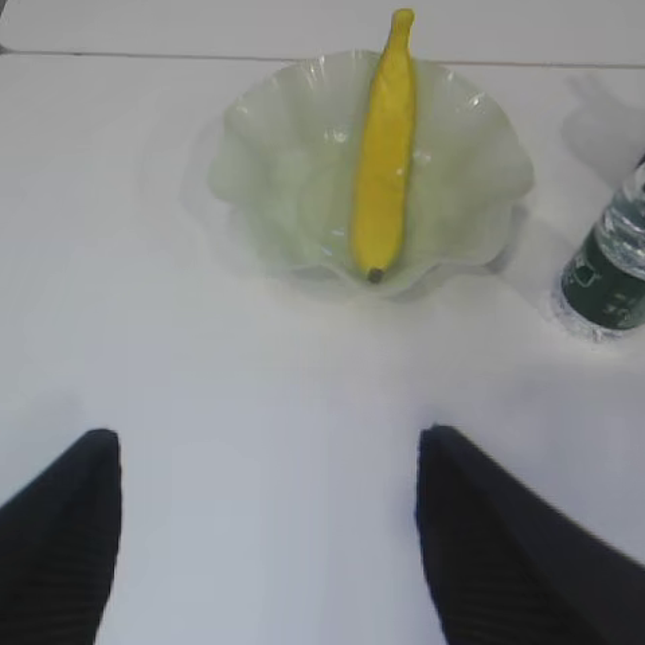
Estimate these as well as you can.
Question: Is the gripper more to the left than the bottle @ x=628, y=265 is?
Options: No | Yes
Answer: Yes

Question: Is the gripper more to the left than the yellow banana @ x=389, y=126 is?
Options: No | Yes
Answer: Yes

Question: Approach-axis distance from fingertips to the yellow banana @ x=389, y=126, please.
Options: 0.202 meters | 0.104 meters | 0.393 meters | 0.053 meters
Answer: 0.393 meters

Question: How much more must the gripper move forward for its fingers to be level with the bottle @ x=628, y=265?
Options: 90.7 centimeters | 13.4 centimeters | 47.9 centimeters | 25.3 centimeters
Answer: 25.3 centimeters

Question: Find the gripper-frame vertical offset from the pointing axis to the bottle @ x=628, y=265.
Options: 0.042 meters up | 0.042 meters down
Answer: 0.042 meters down

